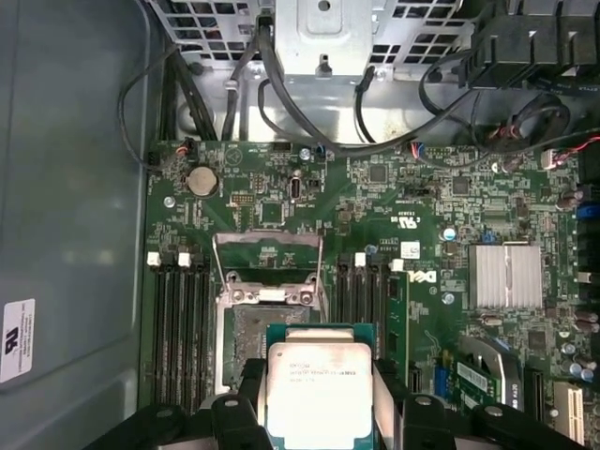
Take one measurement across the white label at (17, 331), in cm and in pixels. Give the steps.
Actual size ≈ 3.0 cm
Edges: (15, 377), (19, 301)
Size in pixels = sqrt((19 - 15)^2 + (377 - 301)^2) = 76 px
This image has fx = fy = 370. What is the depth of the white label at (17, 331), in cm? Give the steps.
Distance = focal length * actual size / size in pixels = 370 * 3.0 / 76 = 14.6 cm
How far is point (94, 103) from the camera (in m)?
0.20
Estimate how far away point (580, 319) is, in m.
0.25
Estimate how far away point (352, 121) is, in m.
0.28
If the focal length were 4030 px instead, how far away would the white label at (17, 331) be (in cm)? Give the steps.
Distance = focal length * actual size / size in pixels = 4030 * 3.0 / 76 = 159.1 cm
